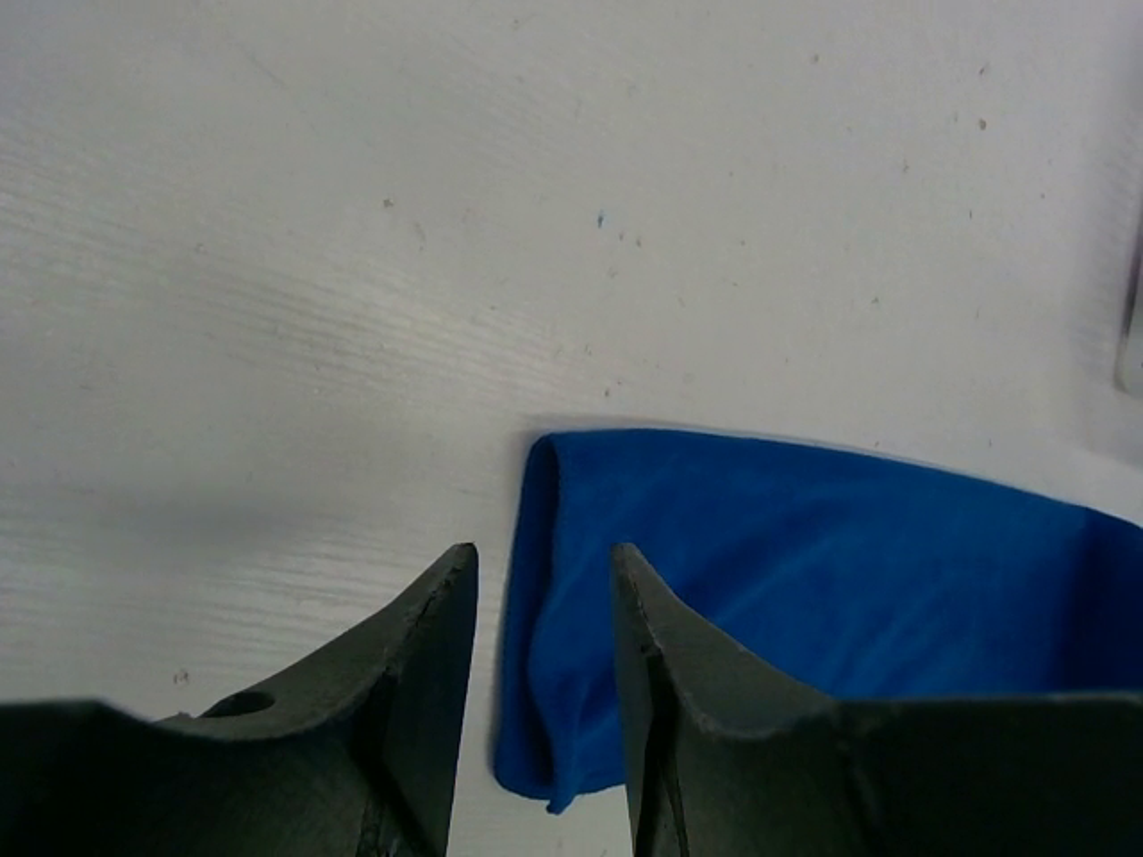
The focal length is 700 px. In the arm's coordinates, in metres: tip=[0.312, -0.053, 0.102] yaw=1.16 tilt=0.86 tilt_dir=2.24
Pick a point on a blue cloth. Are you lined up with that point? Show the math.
Blue cloth: pixel (876, 575)
Going straight down, the gripper lands at: (416, 481)
Gap right in the picture ≈ 0.235 m
Gap up in the picture ≈ -0.069 m
Picture right, in the arm's axes = (cos(yaw), sin(yaw)) = (cos(1.16), sin(1.16)) = (0.399, 0.917)
Picture up, in the arm's axes = (-sin(yaw), cos(yaw)) = (-0.917, 0.399)
Move = gap right × picture right + gap up × picture up = 0.235 × (0.399, 0.917) + (-0.069) × (-0.917, 0.399) = (0.157, 0.188) m
Goal = tip + move = (0.312, -0.053) + (0.157, 0.188) = (0.469, 0.135) m
Length of the move = √(0.157² + 0.188²) = 0.245 m
Lined up (within 0.02 m)? 0.245 ≥ 0.02, so no
